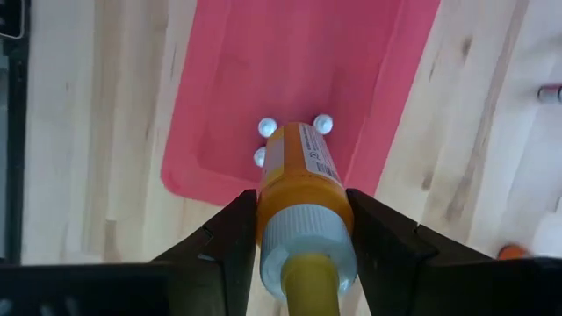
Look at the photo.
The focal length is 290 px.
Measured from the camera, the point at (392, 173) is 32 centimetres away.
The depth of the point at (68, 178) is 32 centimetres.
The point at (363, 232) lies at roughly 9 centimetres from the camera.
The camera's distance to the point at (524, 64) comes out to 29 centimetres.
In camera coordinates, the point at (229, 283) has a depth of 7 centimetres.
